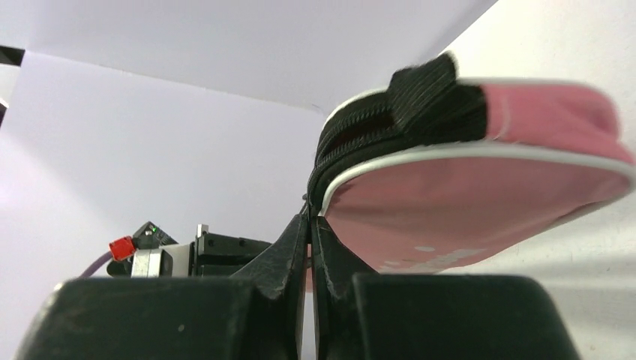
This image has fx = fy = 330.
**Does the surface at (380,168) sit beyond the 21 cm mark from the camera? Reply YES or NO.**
NO

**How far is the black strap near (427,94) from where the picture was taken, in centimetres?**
approx. 9.1 cm

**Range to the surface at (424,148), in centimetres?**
approx. 9.8 cm

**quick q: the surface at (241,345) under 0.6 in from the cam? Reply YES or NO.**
NO

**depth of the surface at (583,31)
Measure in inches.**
approx. 15.1 in

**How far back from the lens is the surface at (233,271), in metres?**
approx. 0.335 m

